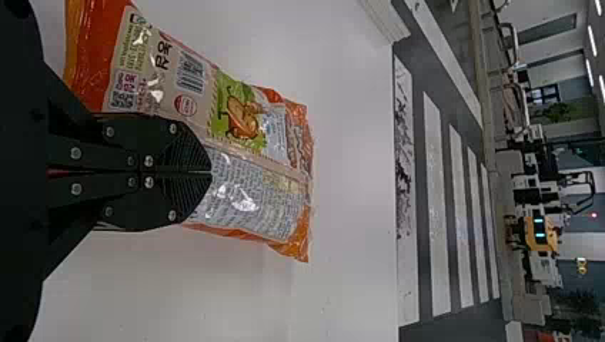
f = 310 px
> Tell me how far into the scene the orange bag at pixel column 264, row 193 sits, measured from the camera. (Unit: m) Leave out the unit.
0.249
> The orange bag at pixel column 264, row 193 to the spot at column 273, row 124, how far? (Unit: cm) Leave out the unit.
6.2
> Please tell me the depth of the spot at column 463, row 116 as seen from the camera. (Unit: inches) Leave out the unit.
184.8
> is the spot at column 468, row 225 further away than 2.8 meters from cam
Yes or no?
Yes
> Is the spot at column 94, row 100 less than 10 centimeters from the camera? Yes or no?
No
